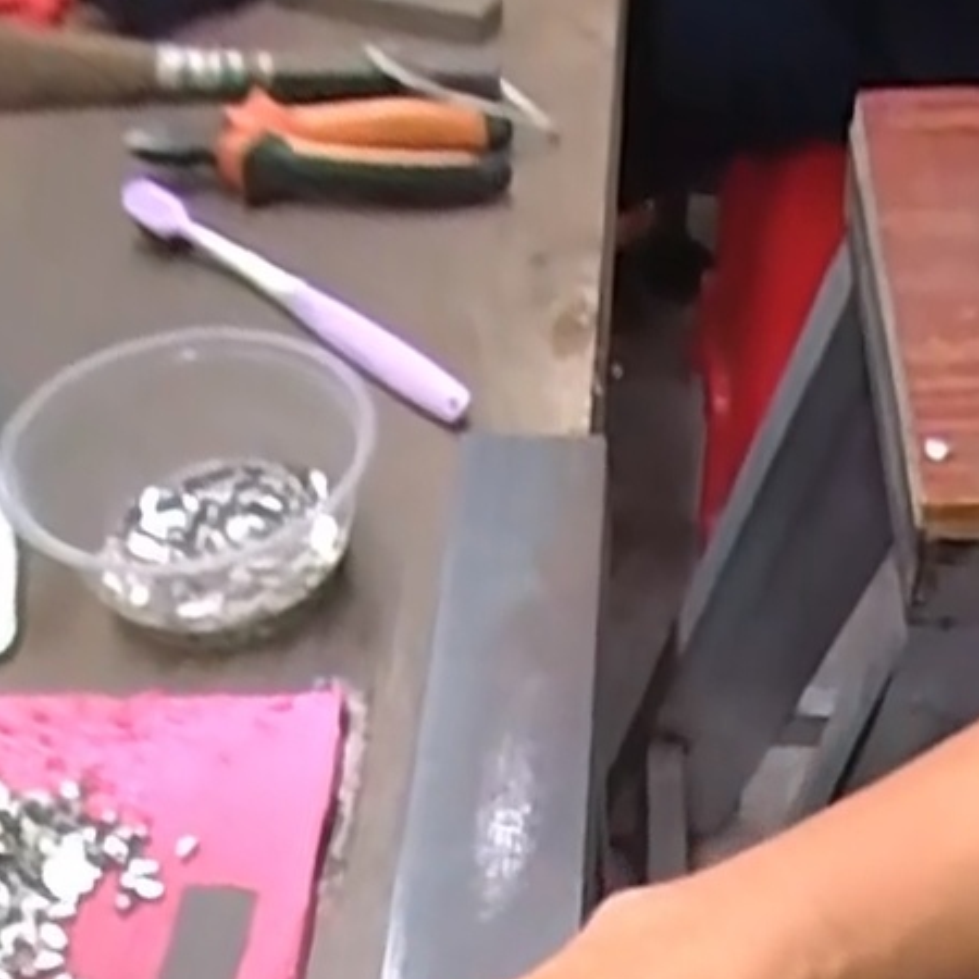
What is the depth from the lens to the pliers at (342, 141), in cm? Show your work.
Edge pixels: (129, 144), (509, 151)
Physical span across the view ≈ 15.8 cm
Span in pixels = √((509 - 129)² + (151 - 144)²) = 380 px
Focal length ≈ 1520 px
Depth = focal length × physical span / span in pixels = 1520 × 15.8 / 380 = 63.2 cm
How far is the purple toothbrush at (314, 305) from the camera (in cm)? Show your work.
Edge pixels: (122, 186), (469, 412)
Physical span across the view ≈ 15.3 cm
Span in pixels = √((469 - 122)² + (412 - 186)²) = 414 px
Depth = focal length × physical span / span in pixels = 1520 × 15.3 / 414 = 56.2 cm
